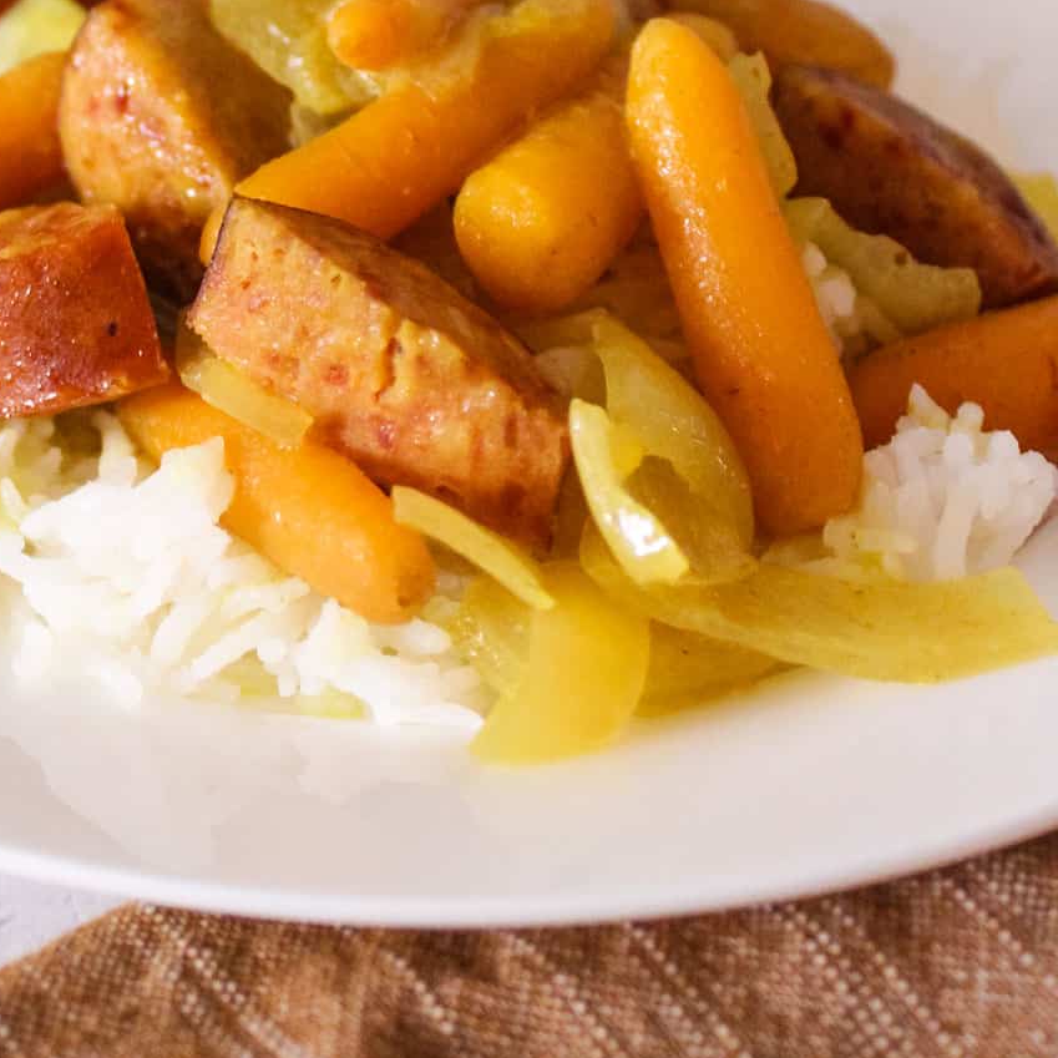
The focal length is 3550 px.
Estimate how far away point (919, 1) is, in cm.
49.0
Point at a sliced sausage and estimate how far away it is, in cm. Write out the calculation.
Location: (388, 363)
Edges: (218, 237), (555, 489)
Apparent span = sqrt((555 - 218)**2 + (489 - 237)**2) = 421 px
Physical span ~ 4.5 cm
Distance from the camera = focal length * physical span / apparent span = 3550 * 4.5 / 421 = 37.9 cm
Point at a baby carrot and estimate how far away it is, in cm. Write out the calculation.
Location: (740, 284)
Edges: (651, 24), (821, 522)
Apparent span = sqrt((821 - 651)**2 + (522 - 24)**2) = 526 px
Physical span ~ 5.9 cm
Distance from the camera = focal length * physical span / apparent span = 3550 * 5.9 / 526 = 39.8 cm
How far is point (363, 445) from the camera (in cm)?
38.5
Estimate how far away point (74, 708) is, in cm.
36.9
